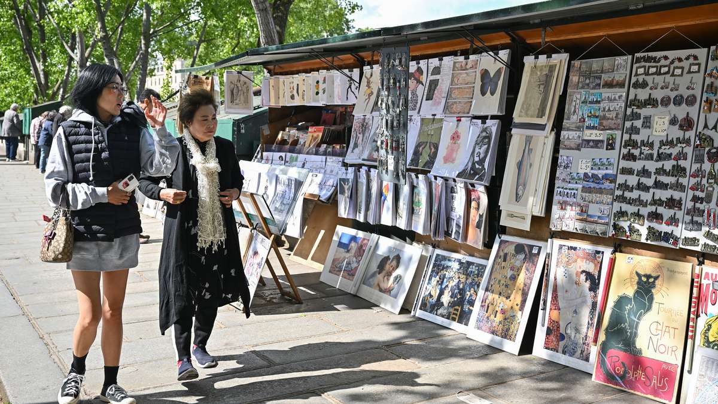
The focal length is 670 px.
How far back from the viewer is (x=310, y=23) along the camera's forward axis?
1578 inches

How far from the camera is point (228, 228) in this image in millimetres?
4422

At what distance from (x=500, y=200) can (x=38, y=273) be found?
202 inches

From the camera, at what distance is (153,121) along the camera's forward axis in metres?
3.87

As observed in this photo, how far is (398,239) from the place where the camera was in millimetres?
6445

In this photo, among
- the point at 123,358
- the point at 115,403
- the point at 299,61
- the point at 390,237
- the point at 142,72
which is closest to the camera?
the point at 115,403

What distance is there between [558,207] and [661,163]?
2.55ft

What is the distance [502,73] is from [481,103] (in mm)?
275

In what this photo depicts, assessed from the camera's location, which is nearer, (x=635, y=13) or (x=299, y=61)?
(x=635, y=13)

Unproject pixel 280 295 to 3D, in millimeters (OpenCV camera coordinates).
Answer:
(-758, 905, 6426)

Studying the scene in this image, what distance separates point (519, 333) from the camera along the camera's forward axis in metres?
4.84

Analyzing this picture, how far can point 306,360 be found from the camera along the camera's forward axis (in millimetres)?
4730

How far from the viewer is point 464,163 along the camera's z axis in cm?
538

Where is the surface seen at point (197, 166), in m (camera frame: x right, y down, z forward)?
(-1.03, -0.23, 4.25)

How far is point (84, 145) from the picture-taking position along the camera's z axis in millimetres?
3611

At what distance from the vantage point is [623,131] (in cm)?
438

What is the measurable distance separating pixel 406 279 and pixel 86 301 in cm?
301

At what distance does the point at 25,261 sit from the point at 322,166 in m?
3.70

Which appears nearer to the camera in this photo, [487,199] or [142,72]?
[487,199]

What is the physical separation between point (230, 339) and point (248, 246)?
145 cm

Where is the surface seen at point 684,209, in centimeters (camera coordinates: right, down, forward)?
(198, 5, 405)

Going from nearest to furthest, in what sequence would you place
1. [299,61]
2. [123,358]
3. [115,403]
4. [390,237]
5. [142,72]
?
[115,403] → [123,358] → [390,237] → [299,61] → [142,72]

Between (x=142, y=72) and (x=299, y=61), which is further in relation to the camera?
(x=142, y=72)
